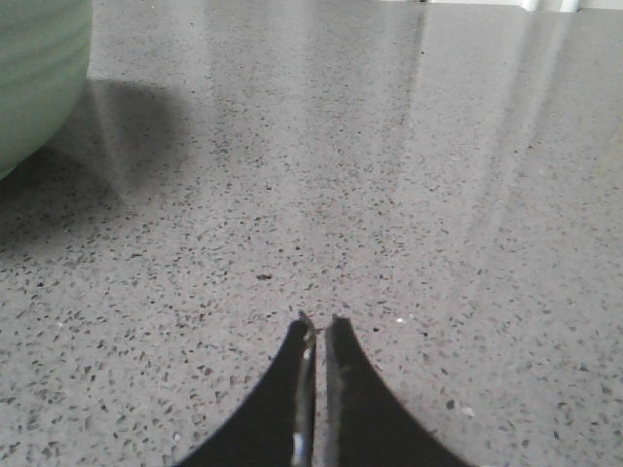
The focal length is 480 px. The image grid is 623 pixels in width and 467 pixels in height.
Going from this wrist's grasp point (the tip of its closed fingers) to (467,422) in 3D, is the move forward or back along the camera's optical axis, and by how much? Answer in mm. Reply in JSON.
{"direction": "forward", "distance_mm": 28}

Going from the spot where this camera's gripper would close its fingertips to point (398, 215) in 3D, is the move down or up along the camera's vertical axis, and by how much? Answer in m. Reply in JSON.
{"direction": "up", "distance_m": 0.036}

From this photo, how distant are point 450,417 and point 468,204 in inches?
4.80

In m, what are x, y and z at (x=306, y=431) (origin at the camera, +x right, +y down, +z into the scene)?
(-0.001, 0.033, 0.076)

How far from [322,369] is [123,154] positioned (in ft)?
0.684

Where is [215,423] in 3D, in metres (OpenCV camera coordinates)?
(-0.029, 0.059, 0.141)

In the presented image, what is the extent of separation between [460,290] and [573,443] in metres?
0.065

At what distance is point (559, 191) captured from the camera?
0.832ft

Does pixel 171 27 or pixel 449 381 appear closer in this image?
pixel 449 381

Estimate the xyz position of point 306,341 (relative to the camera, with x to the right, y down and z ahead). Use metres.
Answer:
(-0.002, 0.025, 0.101)

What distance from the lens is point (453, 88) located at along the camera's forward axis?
0.368m

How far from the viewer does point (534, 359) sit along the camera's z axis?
16.5 centimetres

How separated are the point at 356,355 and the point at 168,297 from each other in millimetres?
107

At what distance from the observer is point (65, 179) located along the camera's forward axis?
0.796ft

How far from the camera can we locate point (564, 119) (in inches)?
12.96

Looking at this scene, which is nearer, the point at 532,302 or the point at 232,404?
the point at 232,404

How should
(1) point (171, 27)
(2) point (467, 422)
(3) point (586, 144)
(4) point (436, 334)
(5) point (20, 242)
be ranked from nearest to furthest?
(2) point (467, 422)
(4) point (436, 334)
(5) point (20, 242)
(3) point (586, 144)
(1) point (171, 27)

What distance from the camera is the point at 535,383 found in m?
0.157

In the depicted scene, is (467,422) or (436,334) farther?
(436,334)

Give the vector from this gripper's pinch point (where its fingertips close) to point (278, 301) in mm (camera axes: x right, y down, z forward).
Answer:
(-15, -2, 64)

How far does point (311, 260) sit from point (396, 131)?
13.8cm

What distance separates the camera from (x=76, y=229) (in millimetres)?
211

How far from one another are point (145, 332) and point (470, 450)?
11.1 centimetres

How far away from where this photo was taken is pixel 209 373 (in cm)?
15.5

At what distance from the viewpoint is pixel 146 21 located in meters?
0.479

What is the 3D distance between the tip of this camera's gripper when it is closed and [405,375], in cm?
5.3

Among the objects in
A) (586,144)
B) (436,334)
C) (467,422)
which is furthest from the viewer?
(586,144)
